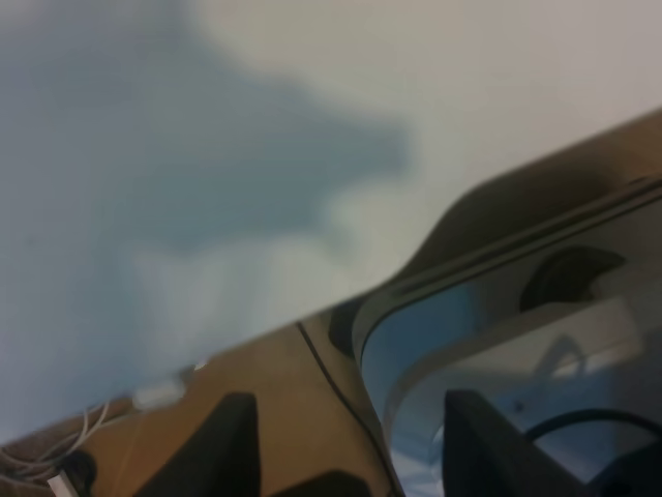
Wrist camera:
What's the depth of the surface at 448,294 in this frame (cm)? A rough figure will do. 104 cm
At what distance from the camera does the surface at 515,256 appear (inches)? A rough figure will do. 42 in
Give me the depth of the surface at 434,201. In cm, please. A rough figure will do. 30 cm
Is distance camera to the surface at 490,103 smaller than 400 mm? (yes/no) Yes
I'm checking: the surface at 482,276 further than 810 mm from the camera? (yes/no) Yes
